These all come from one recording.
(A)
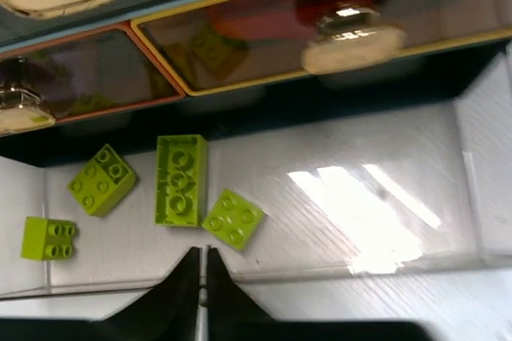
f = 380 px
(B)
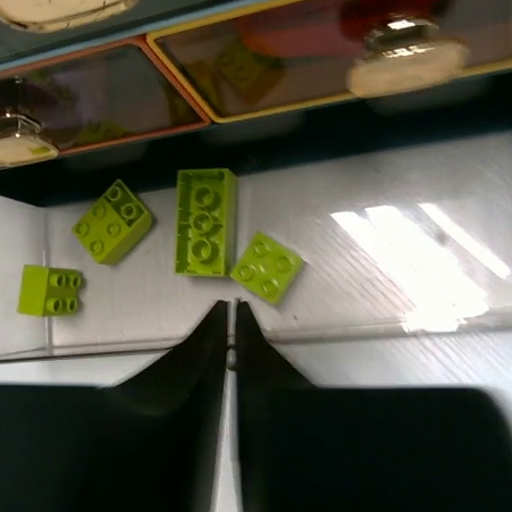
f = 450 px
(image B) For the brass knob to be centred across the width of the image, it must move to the left.
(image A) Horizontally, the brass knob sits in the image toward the right.
